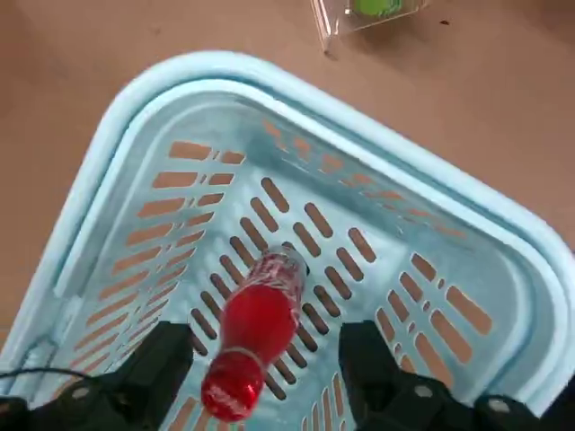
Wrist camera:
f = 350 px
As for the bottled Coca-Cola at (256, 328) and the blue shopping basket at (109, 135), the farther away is the bottled Coca-Cola.
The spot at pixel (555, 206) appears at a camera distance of 309 mm.
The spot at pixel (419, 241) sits 299 mm from the camera.
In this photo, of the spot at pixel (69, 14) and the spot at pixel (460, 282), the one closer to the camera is the spot at pixel (460, 282).
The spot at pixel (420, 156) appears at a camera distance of 143 mm.
